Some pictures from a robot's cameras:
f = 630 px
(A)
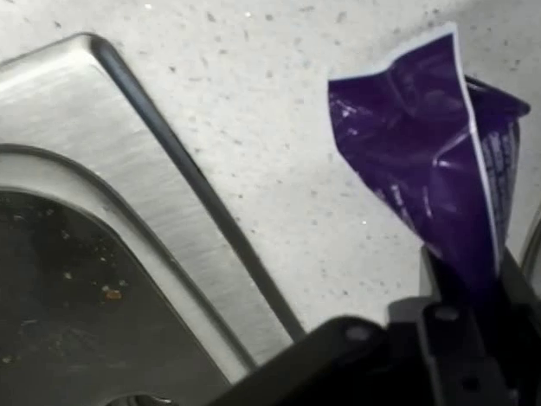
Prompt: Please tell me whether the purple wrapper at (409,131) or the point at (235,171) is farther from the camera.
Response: The point at (235,171) is the more distant one.

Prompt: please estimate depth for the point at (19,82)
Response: 23.7cm from the camera.

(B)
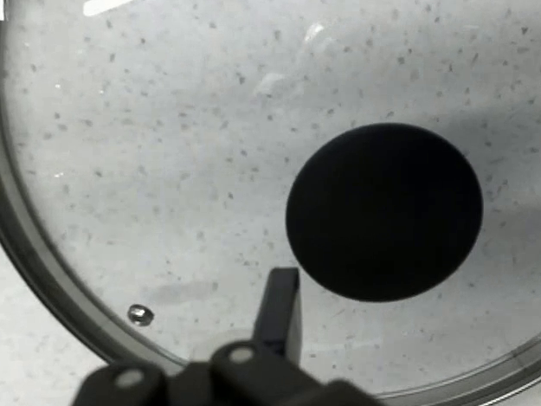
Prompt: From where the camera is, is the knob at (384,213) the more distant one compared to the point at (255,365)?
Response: Yes

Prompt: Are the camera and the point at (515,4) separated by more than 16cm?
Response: Yes

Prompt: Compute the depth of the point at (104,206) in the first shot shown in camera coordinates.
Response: Somewhere near 26.8cm.

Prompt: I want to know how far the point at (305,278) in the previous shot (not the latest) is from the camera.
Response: Depth: 27.9cm.

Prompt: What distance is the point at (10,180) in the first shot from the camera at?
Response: 27.0cm.

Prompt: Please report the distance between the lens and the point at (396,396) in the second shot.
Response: About 29.6cm from the camera.

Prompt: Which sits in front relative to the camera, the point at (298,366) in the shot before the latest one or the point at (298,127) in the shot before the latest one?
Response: The point at (298,366) in the shot before the latest one is nearer the lens.

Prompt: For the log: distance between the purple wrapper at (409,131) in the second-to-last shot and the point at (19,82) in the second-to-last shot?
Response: The distance is about 15.7cm.

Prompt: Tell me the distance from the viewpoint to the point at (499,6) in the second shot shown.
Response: It's roughly 21.7cm from the lens.

